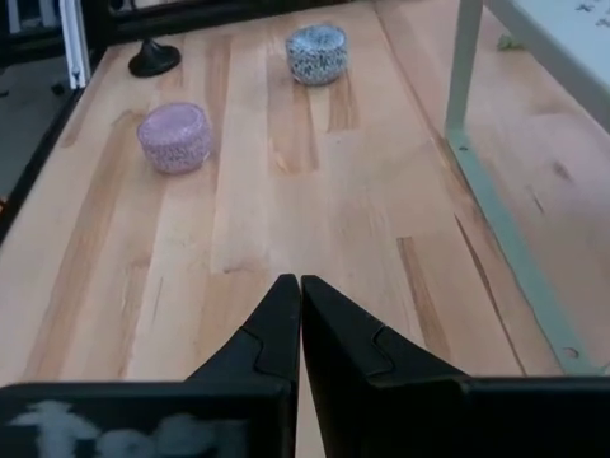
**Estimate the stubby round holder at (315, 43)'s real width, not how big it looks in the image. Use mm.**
58 millimetres.

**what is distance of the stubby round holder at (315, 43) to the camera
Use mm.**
407 millimetres.

